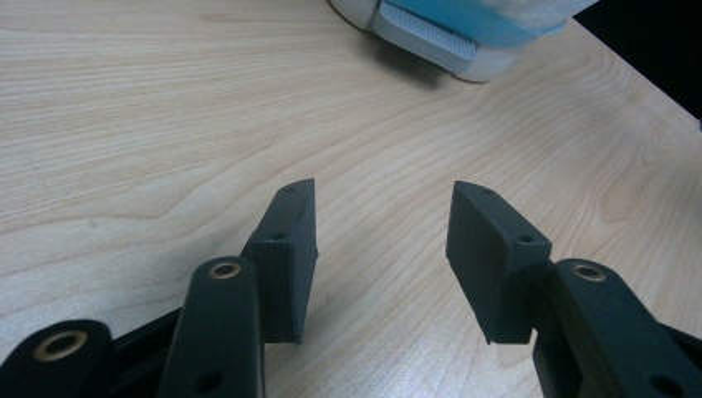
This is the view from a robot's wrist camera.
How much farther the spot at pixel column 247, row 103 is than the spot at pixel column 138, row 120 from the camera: 28 mm.
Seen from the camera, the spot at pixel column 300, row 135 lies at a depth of 173 mm.
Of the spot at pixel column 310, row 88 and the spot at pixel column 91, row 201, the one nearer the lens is the spot at pixel column 91, row 201.
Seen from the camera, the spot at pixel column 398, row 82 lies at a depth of 233 mm.
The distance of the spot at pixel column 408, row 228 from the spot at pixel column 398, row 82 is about 112 mm.
